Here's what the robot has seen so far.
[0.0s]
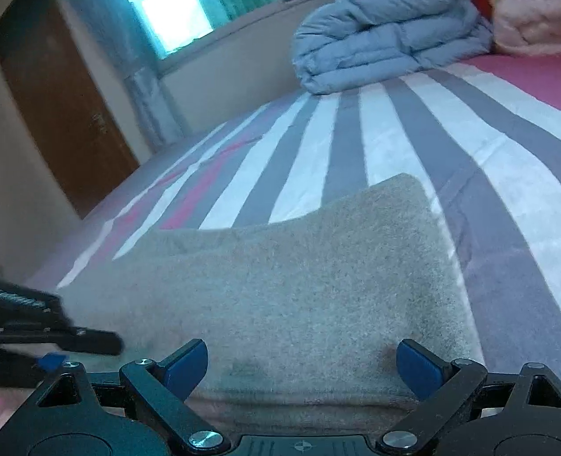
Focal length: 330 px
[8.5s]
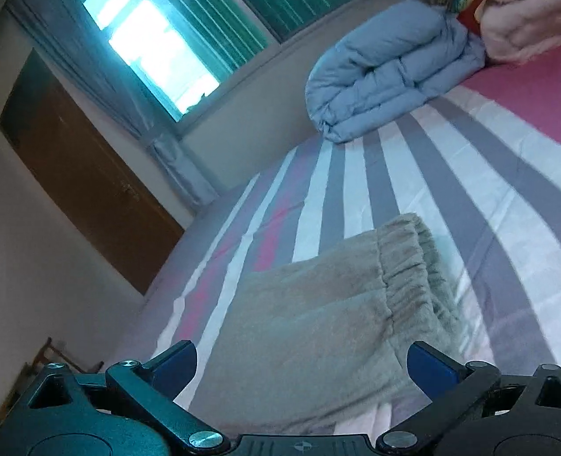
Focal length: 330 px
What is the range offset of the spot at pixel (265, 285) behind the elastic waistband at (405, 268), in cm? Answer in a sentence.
Depth difference is 16.3 cm.
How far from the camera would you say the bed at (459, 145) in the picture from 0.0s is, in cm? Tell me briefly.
28.2 cm, roughly.
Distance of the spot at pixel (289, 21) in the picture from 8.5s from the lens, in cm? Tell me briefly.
Depth: 160.9 cm.
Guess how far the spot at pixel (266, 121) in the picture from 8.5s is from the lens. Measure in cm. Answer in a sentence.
I'd say 177.7 cm.
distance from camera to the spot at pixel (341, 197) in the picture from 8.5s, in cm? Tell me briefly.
63.7 cm from the camera.
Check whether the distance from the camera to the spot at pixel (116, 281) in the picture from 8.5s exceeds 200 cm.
Yep
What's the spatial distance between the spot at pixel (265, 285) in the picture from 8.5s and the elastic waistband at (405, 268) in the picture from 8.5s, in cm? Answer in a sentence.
My estimate is 21.0 cm.
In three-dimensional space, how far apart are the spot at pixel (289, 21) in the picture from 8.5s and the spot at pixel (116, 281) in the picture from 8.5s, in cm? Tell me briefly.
Straight line: 235.5 cm.
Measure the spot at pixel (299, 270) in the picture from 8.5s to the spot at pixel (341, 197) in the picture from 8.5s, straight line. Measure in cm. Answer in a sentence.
It comes to 28.3 cm.
